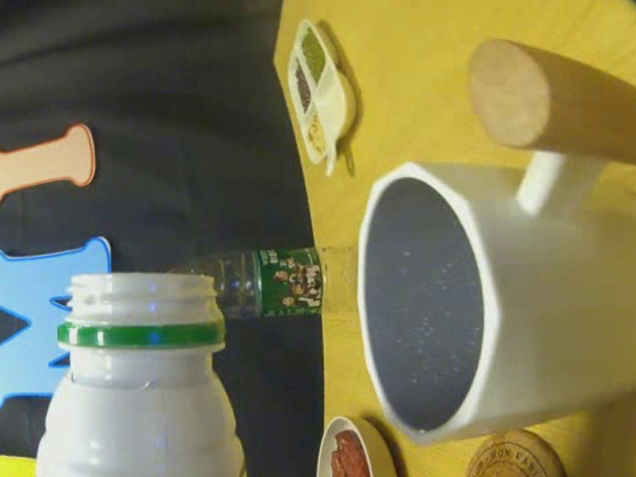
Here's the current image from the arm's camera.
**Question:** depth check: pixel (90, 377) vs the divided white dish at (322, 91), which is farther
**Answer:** divided white dish at (322, 91)

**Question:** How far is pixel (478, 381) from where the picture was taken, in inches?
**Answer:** 3.9

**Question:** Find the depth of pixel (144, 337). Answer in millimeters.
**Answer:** 79

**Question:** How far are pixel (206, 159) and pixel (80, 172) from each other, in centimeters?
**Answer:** 26.9

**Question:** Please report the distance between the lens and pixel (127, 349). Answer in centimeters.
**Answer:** 7.8

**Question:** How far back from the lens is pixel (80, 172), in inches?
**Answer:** 32.5

